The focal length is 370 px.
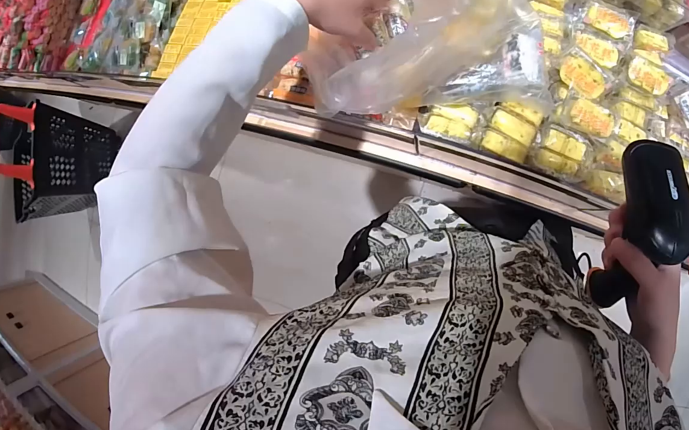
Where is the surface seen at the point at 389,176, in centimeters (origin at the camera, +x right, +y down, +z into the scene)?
(17.0, -14.4, 140.1)

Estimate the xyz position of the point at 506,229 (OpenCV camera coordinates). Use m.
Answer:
(0.176, 0.015, 0.379)

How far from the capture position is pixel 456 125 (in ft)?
1.356

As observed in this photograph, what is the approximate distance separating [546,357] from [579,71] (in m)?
0.316

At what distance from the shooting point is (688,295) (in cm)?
107.6

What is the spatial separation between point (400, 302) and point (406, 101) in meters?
0.266

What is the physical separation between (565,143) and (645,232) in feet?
0.661

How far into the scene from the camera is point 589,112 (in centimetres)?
32.2

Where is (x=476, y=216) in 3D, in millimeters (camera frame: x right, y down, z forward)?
(153, 1, 414)

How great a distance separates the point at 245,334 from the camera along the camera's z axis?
0.199m

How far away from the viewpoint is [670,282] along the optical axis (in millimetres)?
209

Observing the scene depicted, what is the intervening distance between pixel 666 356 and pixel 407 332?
0.252 metres

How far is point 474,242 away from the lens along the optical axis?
0.312 metres

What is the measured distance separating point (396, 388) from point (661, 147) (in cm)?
27.0

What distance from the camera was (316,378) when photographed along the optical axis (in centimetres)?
17.5

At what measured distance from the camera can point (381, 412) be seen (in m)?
0.168

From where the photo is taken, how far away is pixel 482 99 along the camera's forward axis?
0.384 metres
